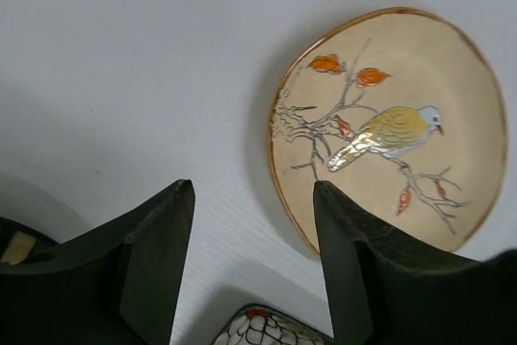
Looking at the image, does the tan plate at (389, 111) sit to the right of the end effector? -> yes
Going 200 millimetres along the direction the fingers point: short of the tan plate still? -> no
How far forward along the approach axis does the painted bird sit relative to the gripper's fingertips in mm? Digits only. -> 109
